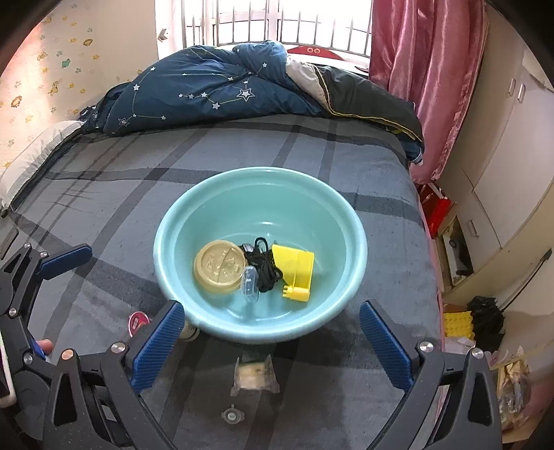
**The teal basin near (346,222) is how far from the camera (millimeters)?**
283 mm

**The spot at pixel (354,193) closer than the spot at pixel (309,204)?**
no

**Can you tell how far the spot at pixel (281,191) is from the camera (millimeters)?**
349 mm

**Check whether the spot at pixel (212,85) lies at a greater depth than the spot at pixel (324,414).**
yes

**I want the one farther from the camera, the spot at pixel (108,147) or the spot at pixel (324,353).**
the spot at pixel (108,147)

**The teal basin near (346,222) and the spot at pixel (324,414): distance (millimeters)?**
259 mm

